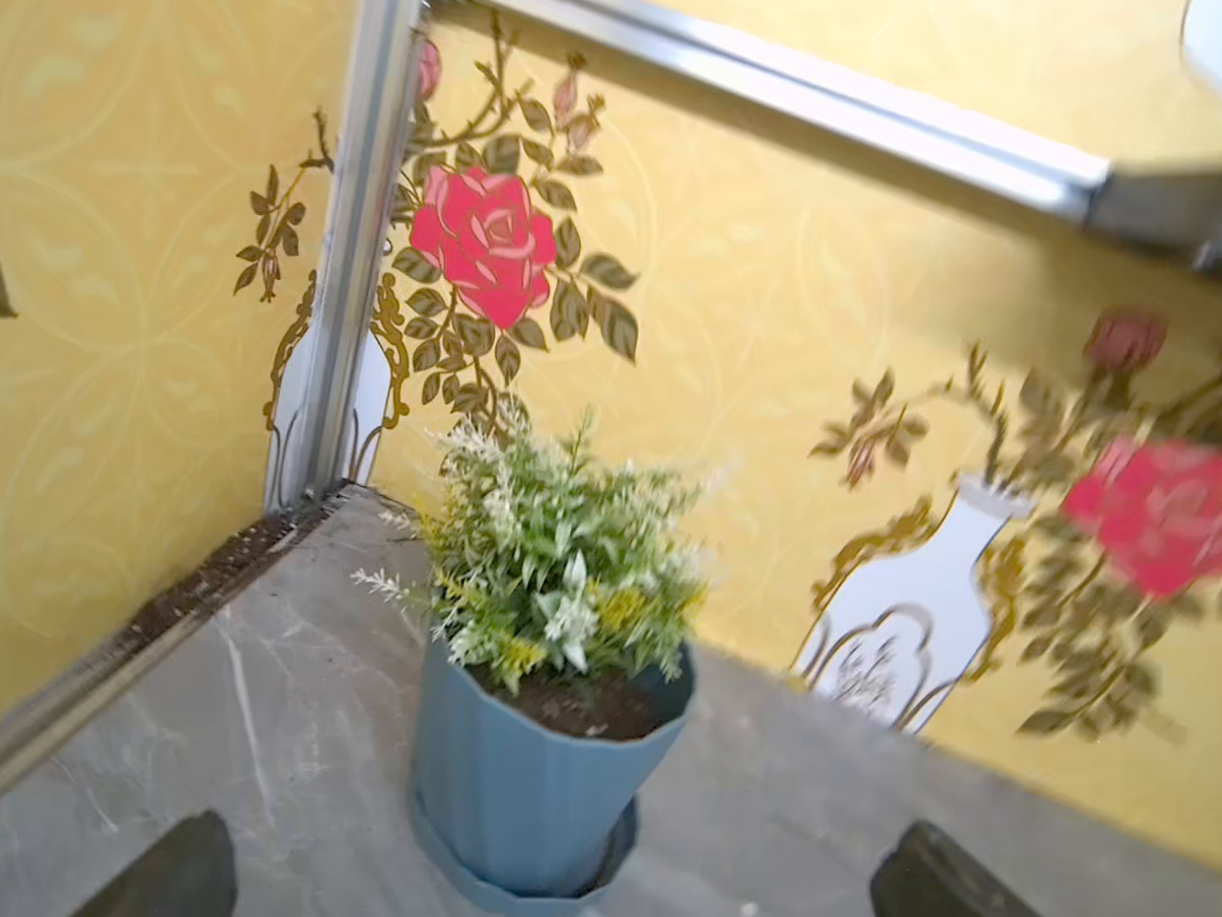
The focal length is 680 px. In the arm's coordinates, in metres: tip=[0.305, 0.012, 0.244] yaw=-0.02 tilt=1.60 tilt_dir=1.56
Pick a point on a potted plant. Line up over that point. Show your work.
Potted plant: pixel (549, 705)
Spot straight below the gripper: below the image
Offset right in the image ≈ 0.042 m
Offset up in the image ≈ 0.165 m
Image right, in the arm's axes = (cos(yaw), sin(yaw)) = (cos(-0.02), sin(-0.02)) = (1.000, -0.020)
Image up, in the arm's axes = (-sin(yaw), cos(yaw)) = (0.020, 1.000)
Move = offset right × image right + offset up × image up = 0.042 × (1.000, -0.020) + 0.165 × (0.020, 1.000) = (0.045, 0.164) m
New position = tip + move = (0.305, 0.012) + (0.045, 0.164) = (0.350, 0.176) m
Length of the move = √(0.045² + 0.164²) = 0.170 m
Lined up already (within 0.02 m)? 0.170 ≥ 0.02, so no
